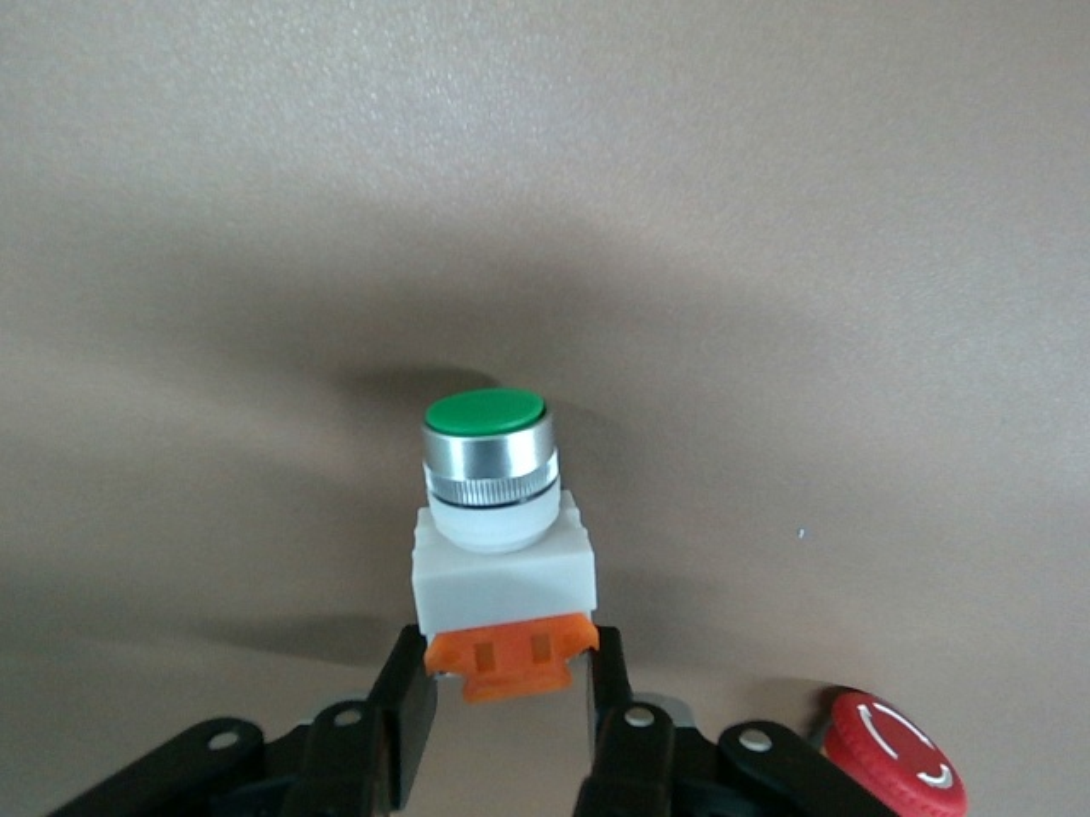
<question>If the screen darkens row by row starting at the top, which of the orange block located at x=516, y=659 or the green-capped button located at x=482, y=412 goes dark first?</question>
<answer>the green-capped button</answer>
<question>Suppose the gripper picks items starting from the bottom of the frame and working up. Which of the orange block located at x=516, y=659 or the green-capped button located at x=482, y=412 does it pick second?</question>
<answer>the green-capped button</answer>
